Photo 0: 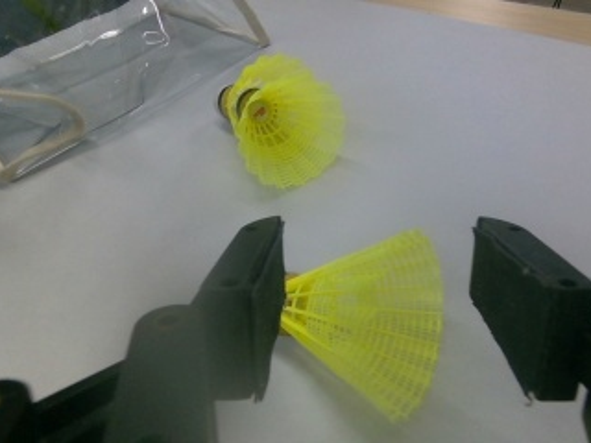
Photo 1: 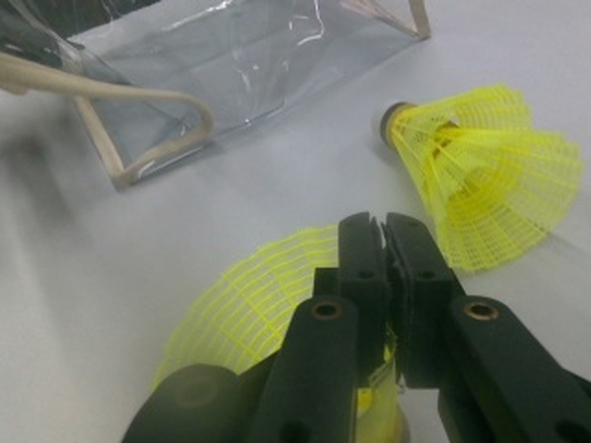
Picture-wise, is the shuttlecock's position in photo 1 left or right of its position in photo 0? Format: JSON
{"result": "right"}

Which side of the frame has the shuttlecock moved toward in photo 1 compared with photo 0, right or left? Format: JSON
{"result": "right"}

